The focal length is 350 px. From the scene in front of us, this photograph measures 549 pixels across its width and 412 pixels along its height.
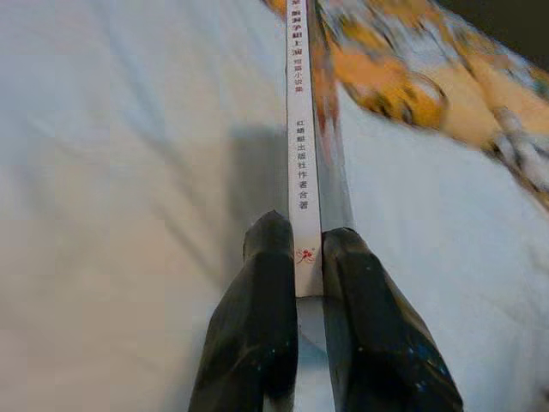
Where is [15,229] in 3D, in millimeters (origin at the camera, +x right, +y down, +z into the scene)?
(-134, 12, 179)

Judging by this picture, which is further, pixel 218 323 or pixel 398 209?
pixel 398 209

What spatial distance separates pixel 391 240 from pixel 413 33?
581mm

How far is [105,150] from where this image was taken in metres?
0.233

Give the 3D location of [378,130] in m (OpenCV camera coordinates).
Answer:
(0.116, -0.086, 0.398)

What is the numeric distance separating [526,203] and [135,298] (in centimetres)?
43.4

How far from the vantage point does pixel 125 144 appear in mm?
243

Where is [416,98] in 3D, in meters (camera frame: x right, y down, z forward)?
(0.172, -0.133, 0.429)

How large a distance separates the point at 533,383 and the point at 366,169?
221 mm

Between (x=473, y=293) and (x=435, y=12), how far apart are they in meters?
0.895

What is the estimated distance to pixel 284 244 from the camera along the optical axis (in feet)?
0.260

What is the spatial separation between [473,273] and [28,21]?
43.6cm

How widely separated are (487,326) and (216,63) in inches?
13.56

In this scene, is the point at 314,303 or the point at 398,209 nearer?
the point at 314,303

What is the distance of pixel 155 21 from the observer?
0.375 metres

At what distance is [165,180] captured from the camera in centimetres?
23.5

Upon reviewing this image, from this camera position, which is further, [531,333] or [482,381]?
[531,333]

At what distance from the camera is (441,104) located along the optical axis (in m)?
0.431

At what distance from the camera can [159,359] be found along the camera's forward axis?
0.165 m

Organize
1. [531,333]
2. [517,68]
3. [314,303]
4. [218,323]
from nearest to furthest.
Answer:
[218,323], [314,303], [531,333], [517,68]

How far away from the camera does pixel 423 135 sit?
0.428m

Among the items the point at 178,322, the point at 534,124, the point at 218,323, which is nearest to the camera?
the point at 218,323

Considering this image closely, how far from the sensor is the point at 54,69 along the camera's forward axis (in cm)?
26.8
